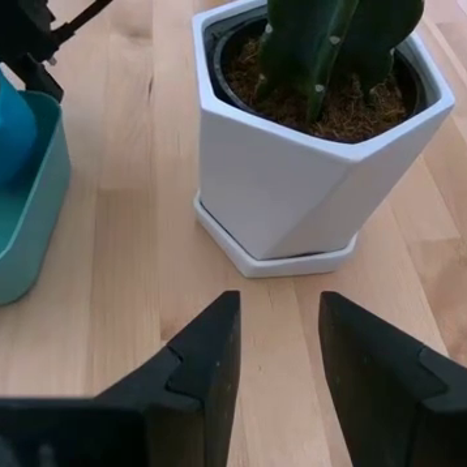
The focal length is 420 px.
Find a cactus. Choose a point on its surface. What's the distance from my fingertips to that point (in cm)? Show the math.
Where the fingertips would meet: at (286, 304), depth ≈ 10.9 cm
Cactus: at (329, 38), depth ≈ 17.8 cm
Forward = object depth - fingertip depth = 17.8 - 10.9 = 6.9 cm
Right of the fingertips ≈ 2.5 cm
Down from the fingertips ≈ -10.1 cm
Distance = √(forward² + right² + down²) = √(6.9² + 2.5² + (-10.1)²) = 12.5 cm
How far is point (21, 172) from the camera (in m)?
0.330
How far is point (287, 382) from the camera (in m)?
0.264
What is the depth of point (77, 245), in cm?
30.9
